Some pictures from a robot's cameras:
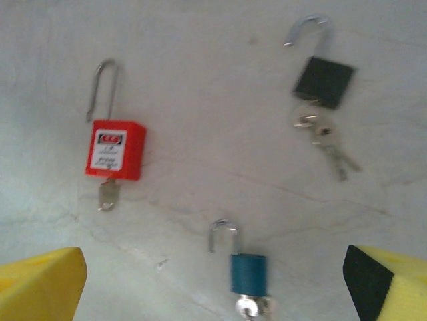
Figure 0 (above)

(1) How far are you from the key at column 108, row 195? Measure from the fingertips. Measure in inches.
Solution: 6.0
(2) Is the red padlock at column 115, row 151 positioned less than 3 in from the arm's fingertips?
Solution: Nope.
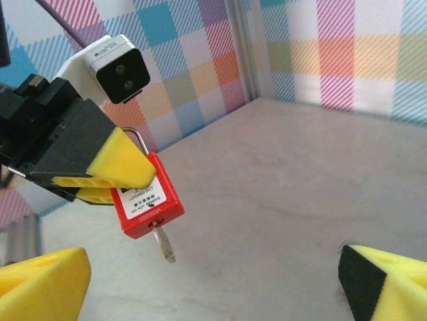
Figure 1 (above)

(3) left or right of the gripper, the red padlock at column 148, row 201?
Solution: left
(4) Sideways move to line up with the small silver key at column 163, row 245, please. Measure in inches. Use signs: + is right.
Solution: -1.2
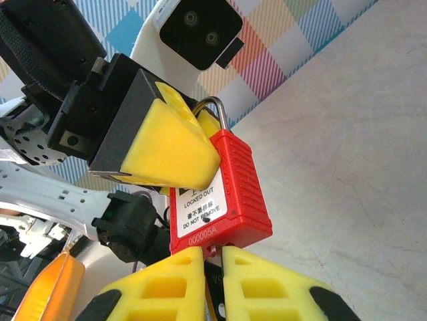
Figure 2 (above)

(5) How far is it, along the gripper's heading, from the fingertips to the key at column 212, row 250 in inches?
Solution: 0.2
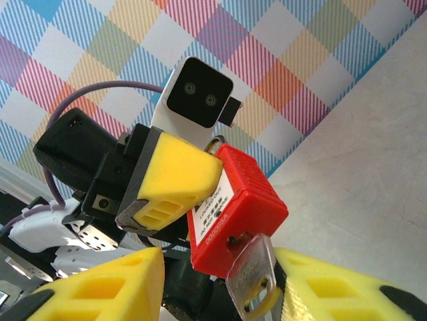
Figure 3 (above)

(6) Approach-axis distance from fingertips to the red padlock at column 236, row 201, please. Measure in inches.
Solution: 0.3
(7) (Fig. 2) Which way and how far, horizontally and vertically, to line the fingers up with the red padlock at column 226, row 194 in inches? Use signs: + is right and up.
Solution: [0.2, 0.7]
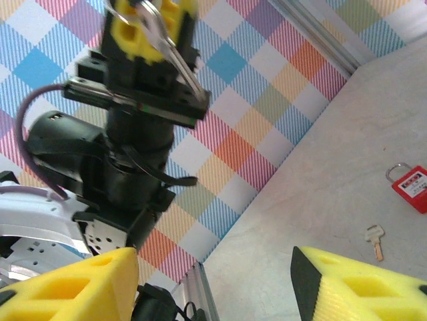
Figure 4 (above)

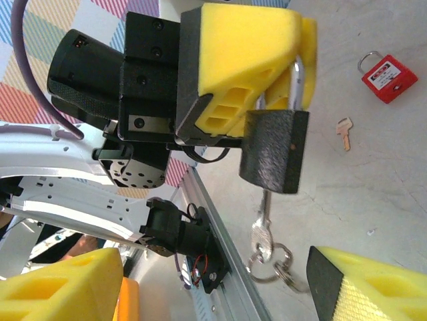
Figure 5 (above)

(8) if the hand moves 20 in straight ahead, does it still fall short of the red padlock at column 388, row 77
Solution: Nope.
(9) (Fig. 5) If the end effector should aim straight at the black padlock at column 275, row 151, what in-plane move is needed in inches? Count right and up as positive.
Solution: [0.8, 1.4]
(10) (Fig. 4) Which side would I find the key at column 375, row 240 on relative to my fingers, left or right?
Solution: right
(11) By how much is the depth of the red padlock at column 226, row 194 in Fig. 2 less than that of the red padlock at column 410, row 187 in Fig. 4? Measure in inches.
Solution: 7.9
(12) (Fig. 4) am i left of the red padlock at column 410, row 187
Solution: Yep.
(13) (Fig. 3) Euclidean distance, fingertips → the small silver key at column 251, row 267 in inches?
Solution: 0.6
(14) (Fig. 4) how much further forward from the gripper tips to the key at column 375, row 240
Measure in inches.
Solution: 6.7
